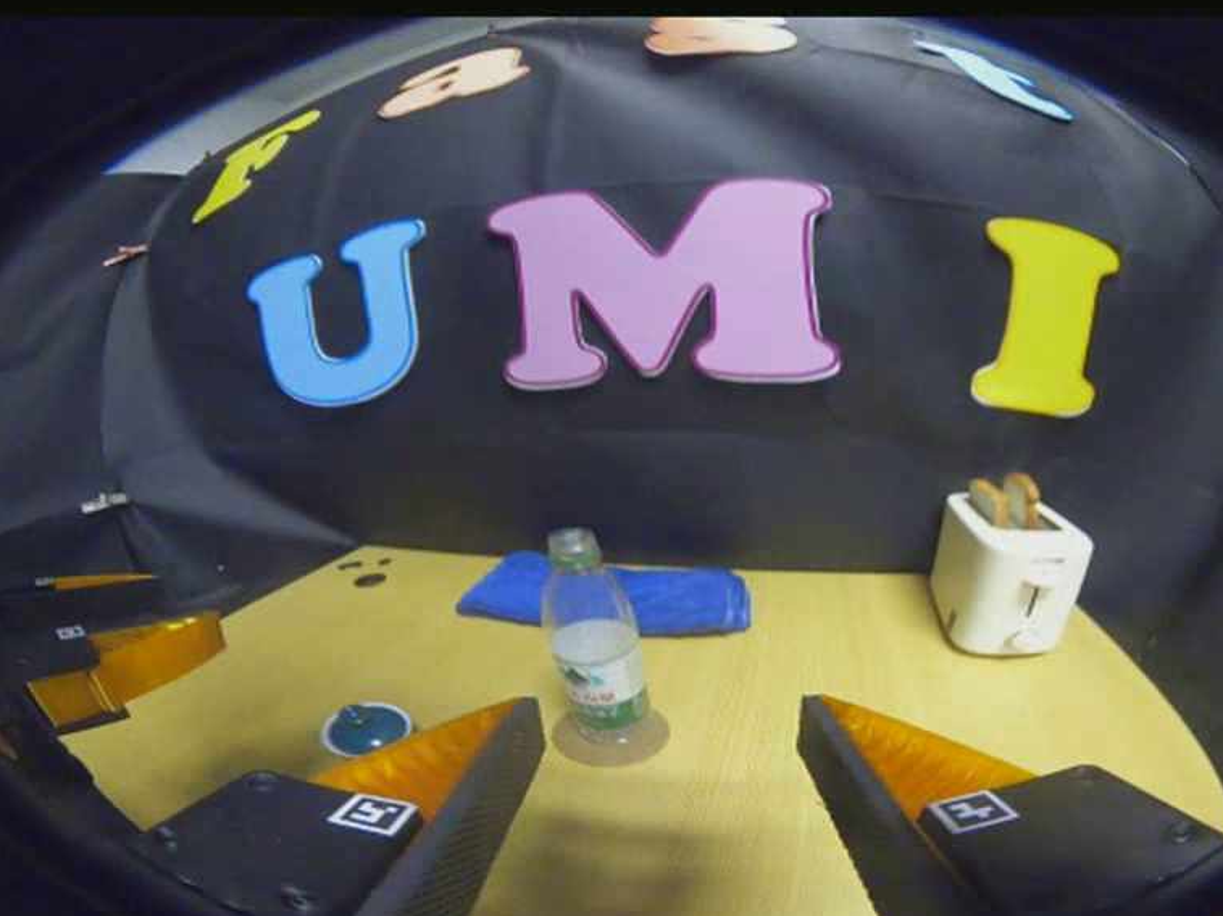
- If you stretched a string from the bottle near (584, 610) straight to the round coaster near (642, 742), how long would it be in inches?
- Around 6.4 inches.
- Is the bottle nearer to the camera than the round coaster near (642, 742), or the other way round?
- The bottle sits closer.
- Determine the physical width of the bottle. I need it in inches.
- roughly 2.3 inches
